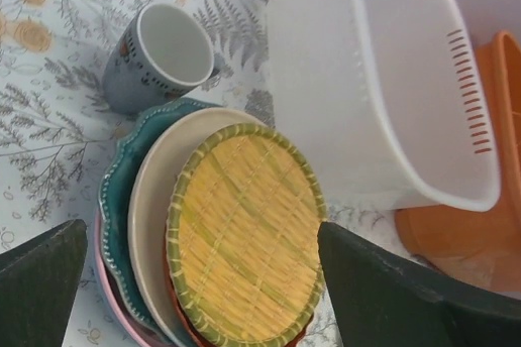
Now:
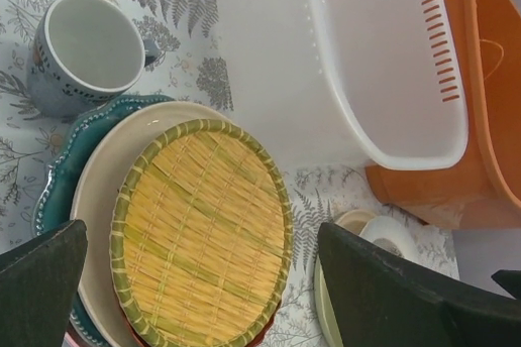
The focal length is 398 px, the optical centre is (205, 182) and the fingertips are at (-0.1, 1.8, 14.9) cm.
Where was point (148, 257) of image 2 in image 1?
[197, 238]
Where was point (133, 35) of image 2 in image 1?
[206, 44]
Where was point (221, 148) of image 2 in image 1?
[270, 156]
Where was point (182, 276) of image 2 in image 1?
[224, 267]
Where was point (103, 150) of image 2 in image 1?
[167, 138]
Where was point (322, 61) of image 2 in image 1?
[369, 88]
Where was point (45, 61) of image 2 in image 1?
[132, 51]
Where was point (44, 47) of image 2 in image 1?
[134, 39]
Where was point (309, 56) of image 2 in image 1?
[355, 87]
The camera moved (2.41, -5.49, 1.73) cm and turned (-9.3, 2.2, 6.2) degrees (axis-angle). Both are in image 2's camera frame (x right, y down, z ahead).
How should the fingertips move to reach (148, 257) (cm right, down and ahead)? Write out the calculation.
Match in image 1: (197, 238)
Lens distortion: small
Corrected for the turn = (197, 238) rotated by (9.3, -2.2, -6.2) degrees = (184, 175)
Shift in y = 175 - 257 = -82 px
Pixels from centre = 175 - 182 = -7 px
Depth = (focal length · move down - pixels from centre · move ahead) / shift = (398 · (-5.49) - (-7) · 1.73) / (-82) = (-2185.02 - (-12.11)) / (-82) = -2172.91 / (-82) = 26.5 cm
Right of the camera = (x - centre x) · depth / focal length = (148 - 205) · 26.5 / 398 = -3.8 cm
Down from the camera = (y - centre y) · depth / focal length = (257 - 182) · 26.5 / 398 = 5.0 cm
From the fingertips = (right, down, depth) - fingertips = (-3.8, 5.0, 26.5) - (-0.1, 1.8, 14.9) = (-3.7, 3.2, 11.6) cm
Between the fingers? no
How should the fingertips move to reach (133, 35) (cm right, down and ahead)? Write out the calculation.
Match in image 1: (206, 44)
Lens distortion: small
Corrected for the turn = (206, 44) rotated by (9.3, -2.2, -6.2) degrees = (170, -32)
Shift in y = -32 - 35 = -67 px
Pixels from centre = -32 - 182 = -214 px
Depth = (focal length · move down - pixels from centre · move ahead) / shift = (398 · (-5.49) - (-214) · 1.73) / (-67) = (-2185.02 - (-370.22)) / (-67) = -1814.8 / (-67) = 27.1 cm
Right of the camera = (x - centre x) · depth / focal length = (133 - 205) · 27.1 / 398 = -4.9 cm
Down from the camera = (y - centre y) · depth / focal length = (35 - 182) · 27.1 / 398 = -10.0 cm
From the fingertips = (right, down, depth) - fingertips = (-4.9, -10.0, 27.1) - (-0.1, 1.8, 14.9) = (-4.8, -11.8, 12.2) cm
Between the fingers? no
